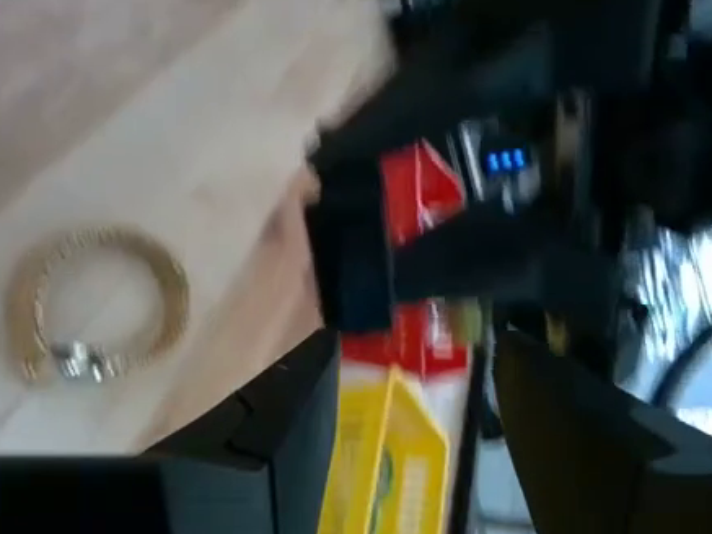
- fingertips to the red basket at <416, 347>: 20.8 centimetres
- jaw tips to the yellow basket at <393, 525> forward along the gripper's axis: 14.7 centimetres
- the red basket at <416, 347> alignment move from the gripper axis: 1.8 centimetres right, 10.1 centimetres down
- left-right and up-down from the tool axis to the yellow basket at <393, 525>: 0.5 centimetres right, 20.5 centimetres down
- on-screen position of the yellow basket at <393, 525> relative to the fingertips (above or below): below
